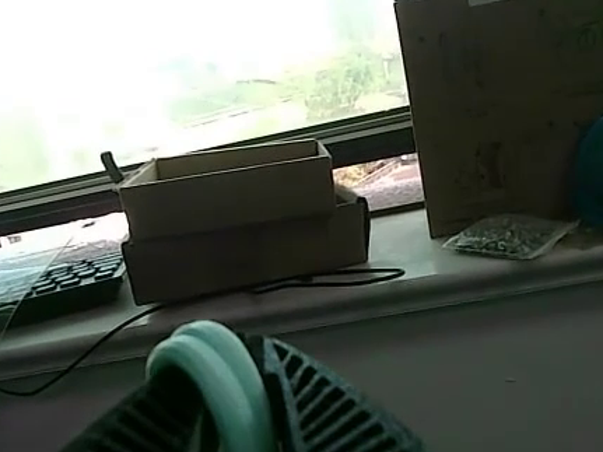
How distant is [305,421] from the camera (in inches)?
4.12

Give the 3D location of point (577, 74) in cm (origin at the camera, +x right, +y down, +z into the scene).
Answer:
(19.8, -10.8, 46.9)

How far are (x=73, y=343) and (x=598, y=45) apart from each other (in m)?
0.43

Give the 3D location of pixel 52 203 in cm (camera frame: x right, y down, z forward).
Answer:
(-33.0, -3.0, 83.4)

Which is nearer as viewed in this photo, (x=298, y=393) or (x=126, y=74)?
(x=298, y=393)

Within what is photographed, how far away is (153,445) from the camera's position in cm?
9.9

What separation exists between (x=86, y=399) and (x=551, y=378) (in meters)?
0.34

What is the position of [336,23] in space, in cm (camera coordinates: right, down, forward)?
(4.3, -24.9, 78.8)

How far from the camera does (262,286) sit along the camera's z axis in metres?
0.47

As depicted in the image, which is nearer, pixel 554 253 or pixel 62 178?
pixel 554 253

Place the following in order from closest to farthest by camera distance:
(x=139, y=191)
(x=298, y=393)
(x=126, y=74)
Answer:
(x=298, y=393)
(x=139, y=191)
(x=126, y=74)

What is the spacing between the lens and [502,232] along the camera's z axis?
47.1cm

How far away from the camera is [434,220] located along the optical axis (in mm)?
505

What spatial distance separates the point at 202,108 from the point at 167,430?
2.438 feet

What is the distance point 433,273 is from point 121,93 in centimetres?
52.8

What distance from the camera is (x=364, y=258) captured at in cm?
47.8

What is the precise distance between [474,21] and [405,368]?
0.25 metres

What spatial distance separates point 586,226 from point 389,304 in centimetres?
16.6

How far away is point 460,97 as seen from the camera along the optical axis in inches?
18.68

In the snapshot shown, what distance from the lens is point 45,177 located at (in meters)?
0.85

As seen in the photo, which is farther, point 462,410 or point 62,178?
point 62,178

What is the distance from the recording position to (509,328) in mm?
454

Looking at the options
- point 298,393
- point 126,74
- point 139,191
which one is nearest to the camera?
point 298,393
